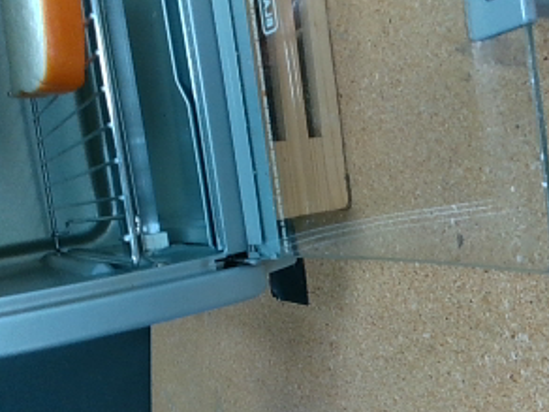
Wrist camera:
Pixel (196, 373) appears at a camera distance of 626 millimetres.
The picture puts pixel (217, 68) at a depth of 309 millimetres.
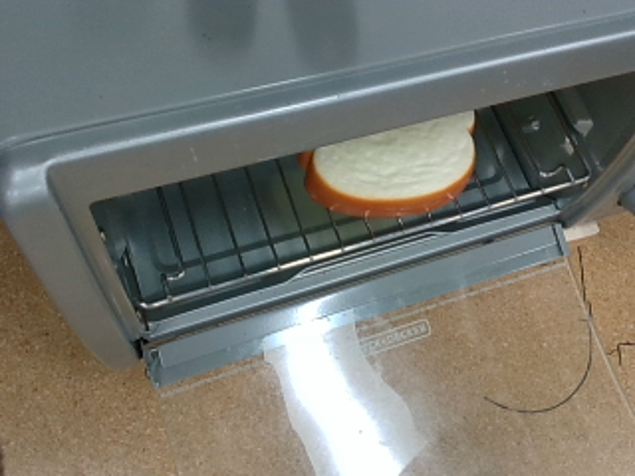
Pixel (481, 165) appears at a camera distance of 400 millimetres.
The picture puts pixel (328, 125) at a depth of 234 millimetres.
